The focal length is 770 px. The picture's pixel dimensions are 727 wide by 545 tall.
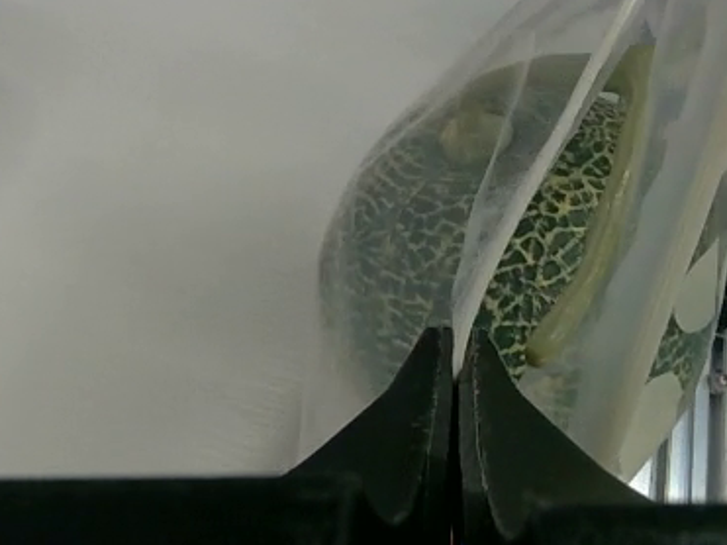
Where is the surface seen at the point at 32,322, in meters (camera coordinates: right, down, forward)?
(-0.146, 0.022, 0.359)

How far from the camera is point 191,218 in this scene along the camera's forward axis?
1.305 feet

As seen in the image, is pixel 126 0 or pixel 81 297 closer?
pixel 81 297

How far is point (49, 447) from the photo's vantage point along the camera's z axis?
335 mm

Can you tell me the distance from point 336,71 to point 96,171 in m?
0.151

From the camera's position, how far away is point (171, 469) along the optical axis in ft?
1.111

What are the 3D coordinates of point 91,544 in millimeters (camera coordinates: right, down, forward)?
(-12, 12, 35)

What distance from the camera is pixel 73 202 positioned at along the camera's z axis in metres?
0.390

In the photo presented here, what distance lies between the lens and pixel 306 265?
398 mm

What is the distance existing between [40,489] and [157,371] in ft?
1.090

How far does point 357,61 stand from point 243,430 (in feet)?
0.780

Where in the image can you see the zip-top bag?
(677, 75)

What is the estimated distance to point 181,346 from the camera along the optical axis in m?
0.366

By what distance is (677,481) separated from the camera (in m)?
0.378

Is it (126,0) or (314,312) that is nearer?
(314,312)

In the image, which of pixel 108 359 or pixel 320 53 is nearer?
pixel 108 359

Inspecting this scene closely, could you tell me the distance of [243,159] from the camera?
0.421 m

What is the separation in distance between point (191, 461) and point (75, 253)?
0.378 ft
